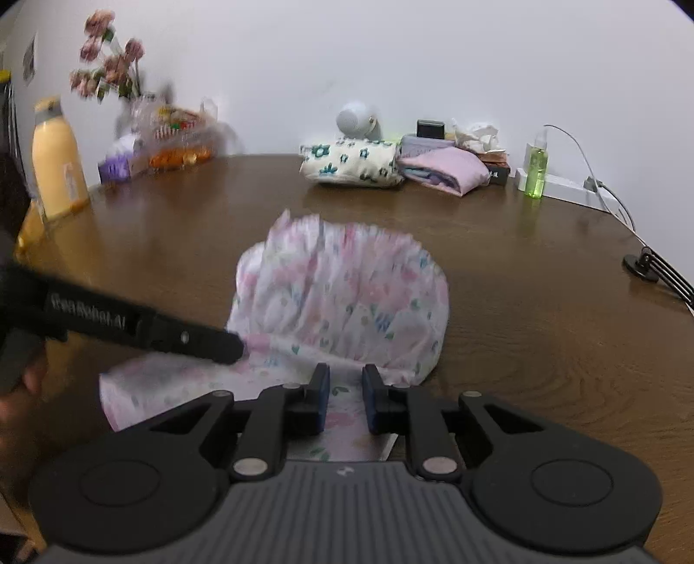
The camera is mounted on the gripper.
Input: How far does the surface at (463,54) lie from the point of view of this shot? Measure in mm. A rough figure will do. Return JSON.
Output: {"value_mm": 487}
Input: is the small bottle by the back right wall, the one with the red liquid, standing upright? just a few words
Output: yes, but the liquid's green
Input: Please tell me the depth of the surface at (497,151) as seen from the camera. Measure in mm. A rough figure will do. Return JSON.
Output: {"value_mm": 516}
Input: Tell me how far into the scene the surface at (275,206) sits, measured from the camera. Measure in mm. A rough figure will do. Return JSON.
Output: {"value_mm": 428}
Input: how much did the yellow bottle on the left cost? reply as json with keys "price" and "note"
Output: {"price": null, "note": "can't tell the price from the photo"}
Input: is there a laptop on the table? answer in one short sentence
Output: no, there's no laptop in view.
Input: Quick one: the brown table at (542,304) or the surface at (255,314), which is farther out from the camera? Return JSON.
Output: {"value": "brown table at (542,304)"}
